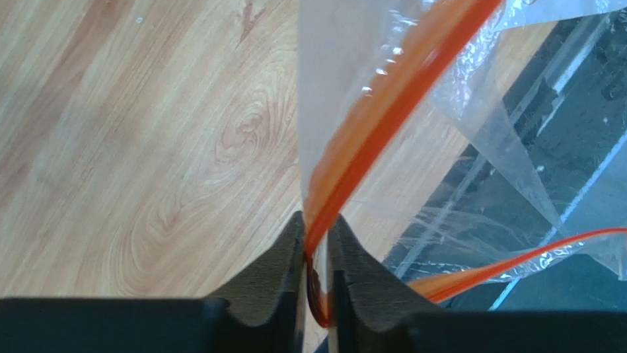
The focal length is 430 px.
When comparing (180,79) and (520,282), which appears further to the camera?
(520,282)

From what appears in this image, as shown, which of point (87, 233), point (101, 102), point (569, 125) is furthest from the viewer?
point (569, 125)

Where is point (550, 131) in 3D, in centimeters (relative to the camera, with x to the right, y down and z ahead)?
(21.3, -4.0, 37.9)

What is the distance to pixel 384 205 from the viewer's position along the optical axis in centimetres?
34.3

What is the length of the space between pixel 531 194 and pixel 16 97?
40.7 cm

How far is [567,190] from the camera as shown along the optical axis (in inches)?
16.42

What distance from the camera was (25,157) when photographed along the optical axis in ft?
0.771

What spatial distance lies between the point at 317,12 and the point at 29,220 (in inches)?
8.25

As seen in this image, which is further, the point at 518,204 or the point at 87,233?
the point at 518,204

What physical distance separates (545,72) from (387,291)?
345mm

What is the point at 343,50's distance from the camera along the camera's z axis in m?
0.276

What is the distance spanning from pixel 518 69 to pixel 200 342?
369 mm

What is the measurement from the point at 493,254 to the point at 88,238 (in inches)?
13.74

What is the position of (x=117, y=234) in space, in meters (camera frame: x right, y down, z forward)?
(-0.123, 0.036, 0.271)

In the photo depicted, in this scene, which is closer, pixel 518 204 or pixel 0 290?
pixel 0 290

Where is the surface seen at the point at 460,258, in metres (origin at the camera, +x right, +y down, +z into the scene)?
(0.137, 0.076, 0.399)

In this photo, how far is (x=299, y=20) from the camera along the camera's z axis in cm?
26.2

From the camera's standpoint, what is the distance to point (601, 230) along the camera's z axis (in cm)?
46.1

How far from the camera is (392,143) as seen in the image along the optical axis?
0.322m

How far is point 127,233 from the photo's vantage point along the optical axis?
272 millimetres

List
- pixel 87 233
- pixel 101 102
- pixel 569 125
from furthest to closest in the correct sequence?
pixel 569 125, pixel 87 233, pixel 101 102

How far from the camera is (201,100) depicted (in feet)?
0.848

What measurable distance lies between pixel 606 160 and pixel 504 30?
0.667 feet
